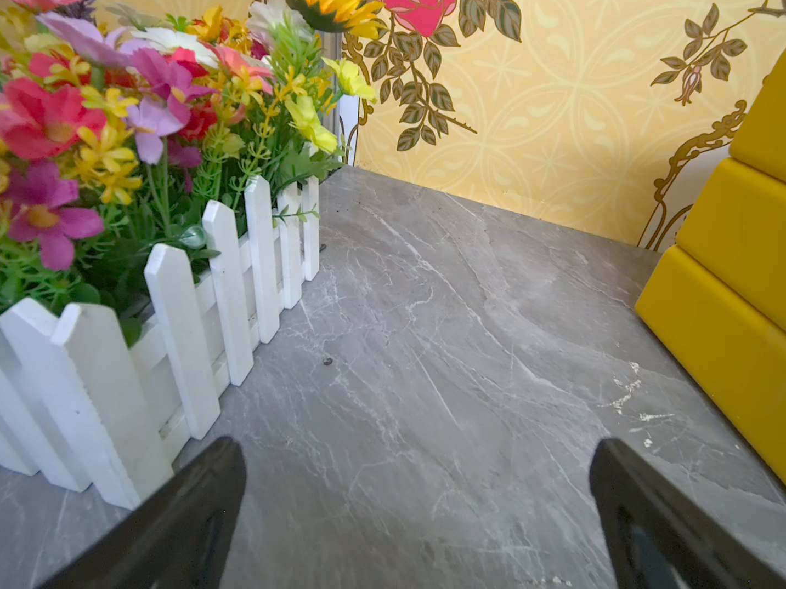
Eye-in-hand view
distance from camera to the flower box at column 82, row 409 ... 5.3 in
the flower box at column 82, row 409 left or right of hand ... left
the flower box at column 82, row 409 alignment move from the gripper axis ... left: 4.8 in, then down: 0.9 in
